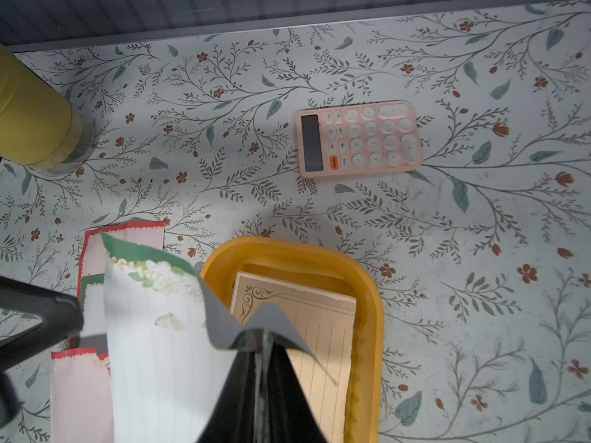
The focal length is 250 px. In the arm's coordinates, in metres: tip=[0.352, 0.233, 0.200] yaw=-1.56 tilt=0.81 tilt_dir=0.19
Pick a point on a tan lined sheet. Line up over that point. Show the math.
Tan lined sheet: at (320, 326)
Where the gripper would land: (266, 359)
Offset right in the picture ≈ 0.025 m
Offset up in the picture ≈ 0.003 m
Picture right, in the arm's axes = (cos(yaw), sin(yaw)) = (cos(-1.56), sin(-1.56)) = (0.011, -1.000)
Picture up, in the arm's axes = (-sin(yaw), cos(yaw)) = (1.000, 0.011)
Move = offset right × picture right + offset up × picture up = 0.025 × (0.011, -1.000) + 0.003 × (1.000, 0.011) = (0.003, -0.025) m
Target = tip + move = (0.352, 0.233) + (0.003, -0.025) = (0.355, 0.208) m
Distance to move = √(0.003² + (-0.025)²) = 0.025 m
Already lined up (within 0.02 m)? 0.025 ≥ 0.02, so no
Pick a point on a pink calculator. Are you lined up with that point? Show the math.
Pink calculator: at (361, 137)
Where the gripper would land: (266, 359)
Offset right in the picture ≈ 0.086 m
Offset up in the picture ≈ 0.204 m
Picture right, in the arm's axes = (cos(yaw), sin(yaw)) = (cos(-1.56), sin(-1.56)) = (0.011, -1.000)
Picture up, in the arm's axes = (-sin(yaw), cos(yaw)) = (1.000, 0.011)
Move = offset right × picture right + offset up × picture up = 0.086 × (0.011, -1.000) + 0.204 × (1.000, 0.011) = (0.205, -0.084) m
Target = tip + move = (0.352, 0.233) + (0.205, -0.084) = (0.557, 0.149) m
Distance to move = √(0.205² + (-0.084)²) = 0.222 m
Lined up (within 0.02 m)? 0.222 ≥ 0.02, so no
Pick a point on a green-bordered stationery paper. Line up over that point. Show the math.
Green-bordered stationery paper: at (158, 346)
Where the gripper would land: (266, 359)
Offset right in the picture ≈ -0.053 m
Offset up in the picture ≈ 0.002 m
Picture right, in the arm's axes = (cos(yaw), sin(yaw)) = (cos(-1.56), sin(-1.56)) = (0.011, -1.000)
Picture up, in the arm's axes = (-sin(yaw), cos(yaw)) = (1.000, 0.011)
Move = offset right × picture right + offset up × picture up = -0.053 × (0.011, -1.000) + 0.002 × (1.000, 0.011) = (0.001, 0.053) m
Target = tip + move = (0.352, 0.233) + (0.001, 0.053) = (0.353, 0.286) m
Distance to move = √(0.001² + 0.053²) = 0.053 m
Already lined up (within 0.02 m)? 0.053 ≥ 0.02, so no
